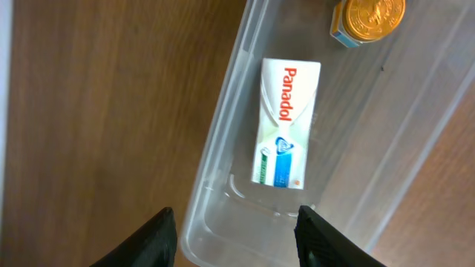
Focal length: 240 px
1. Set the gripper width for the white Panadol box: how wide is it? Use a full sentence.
The white Panadol box is approximately 1.8 inches in width.
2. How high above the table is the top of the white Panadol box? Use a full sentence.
Measured up from the table, the highest point of the white Panadol box is at 1.4 inches.
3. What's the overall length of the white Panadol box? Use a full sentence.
The estimate for the length of the white Panadol box is 4.8 inches.
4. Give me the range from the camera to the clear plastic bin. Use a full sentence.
The clear plastic bin lies at roughly 9.3 inches from the camera.
